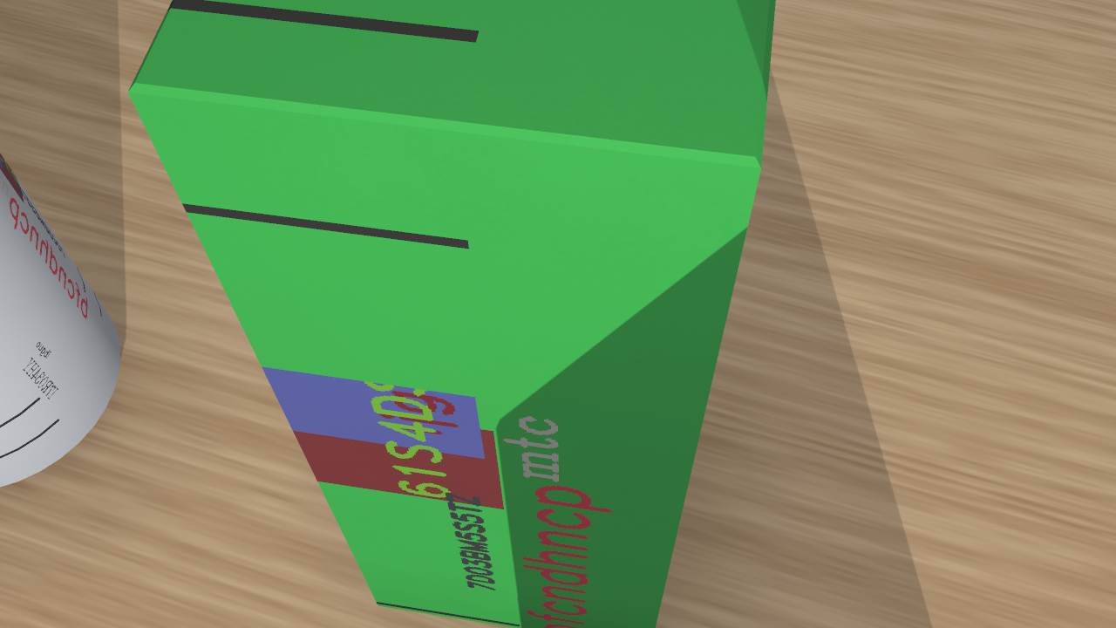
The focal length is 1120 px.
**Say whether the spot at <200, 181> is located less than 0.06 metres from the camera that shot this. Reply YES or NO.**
NO.

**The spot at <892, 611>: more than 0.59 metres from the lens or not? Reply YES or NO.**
NO.

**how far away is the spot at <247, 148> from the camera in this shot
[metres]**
Around 0.131 metres.

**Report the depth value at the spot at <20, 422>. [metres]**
Around 0.286 metres.

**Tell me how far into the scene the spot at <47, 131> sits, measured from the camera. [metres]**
Around 0.376 metres.

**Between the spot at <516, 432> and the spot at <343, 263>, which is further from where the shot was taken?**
The spot at <516, 432>.

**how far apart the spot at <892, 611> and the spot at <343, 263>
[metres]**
Around 0.199 metres.

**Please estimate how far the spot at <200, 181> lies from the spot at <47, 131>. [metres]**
Around 0.273 metres.

